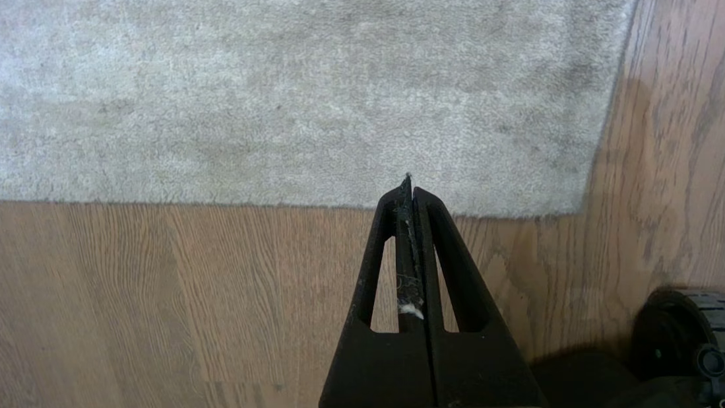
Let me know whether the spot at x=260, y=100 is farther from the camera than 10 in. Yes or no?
yes
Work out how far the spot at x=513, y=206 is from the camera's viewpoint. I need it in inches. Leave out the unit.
17.6
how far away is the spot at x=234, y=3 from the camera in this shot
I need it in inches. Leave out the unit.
16.3
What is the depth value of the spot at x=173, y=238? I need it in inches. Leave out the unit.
20.6
